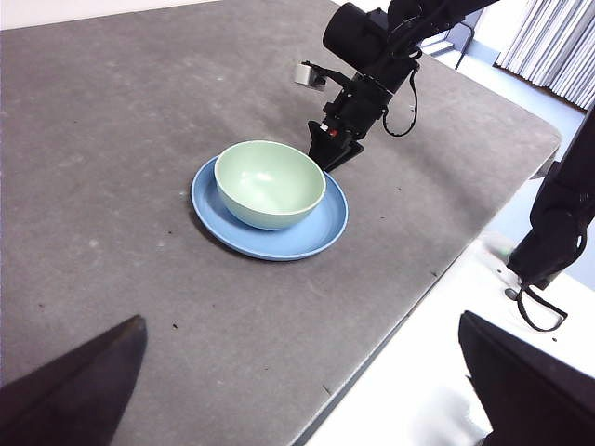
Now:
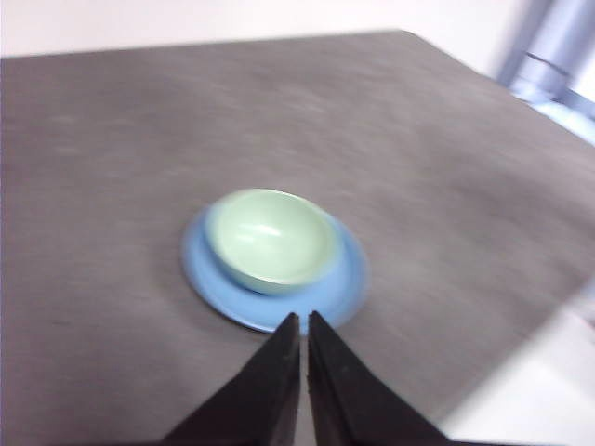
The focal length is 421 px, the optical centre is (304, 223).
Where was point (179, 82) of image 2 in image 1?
[65, 63]
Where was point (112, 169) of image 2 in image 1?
out of view
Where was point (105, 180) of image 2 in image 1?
out of view
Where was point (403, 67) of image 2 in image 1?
[306, 27]
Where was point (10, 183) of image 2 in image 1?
out of view
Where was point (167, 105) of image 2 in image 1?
[54, 90]
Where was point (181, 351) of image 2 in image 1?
hidden
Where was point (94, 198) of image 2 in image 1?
out of view
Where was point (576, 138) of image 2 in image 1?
[476, 84]
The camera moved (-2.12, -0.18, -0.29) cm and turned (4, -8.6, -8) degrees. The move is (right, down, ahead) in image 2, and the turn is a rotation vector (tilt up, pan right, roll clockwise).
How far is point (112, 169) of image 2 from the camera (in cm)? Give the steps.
Match in image 1: out of view, so can't triangulate
Depth ≈ 55.9 cm
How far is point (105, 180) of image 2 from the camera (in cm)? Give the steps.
Match in image 1: out of view, so can't triangulate
Depth ≈ 54.2 cm
